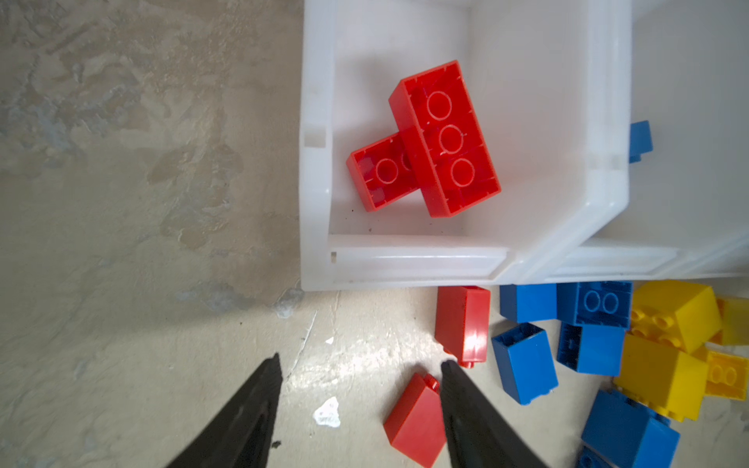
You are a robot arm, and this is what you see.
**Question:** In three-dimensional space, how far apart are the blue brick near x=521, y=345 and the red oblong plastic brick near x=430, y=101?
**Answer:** 15.6 cm

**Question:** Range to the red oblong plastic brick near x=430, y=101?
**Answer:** 12.8 cm

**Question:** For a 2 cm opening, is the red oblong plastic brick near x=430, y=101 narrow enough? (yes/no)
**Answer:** No

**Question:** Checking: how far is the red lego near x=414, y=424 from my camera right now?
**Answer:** 15.8 cm

